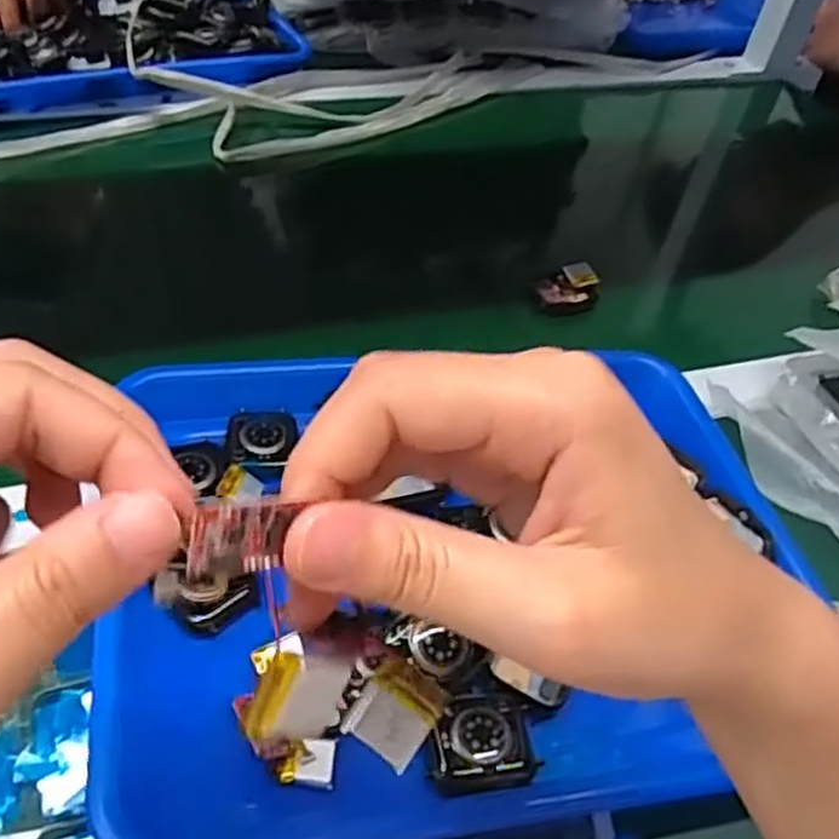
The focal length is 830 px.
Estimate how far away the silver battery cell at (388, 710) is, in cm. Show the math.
Endpoints: (420, 670), (368, 749)
Real size ≈ 2.3 cm
Apparent size = √((420 - 368)² + (749 - 670)²) = 95 px
Depth = focal length · real size / apparent size = 830 · 2.3 / 95 = 20.1 cm
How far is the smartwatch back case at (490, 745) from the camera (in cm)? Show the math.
Endpoints: (430, 763), (538, 763)
Real size ≈ 4.2 cm
Apparent size = 538 - 430 = 108 px
Depth = focal length · real size / apparent size = 830 · 4.2 / 108 = 32.3 cm
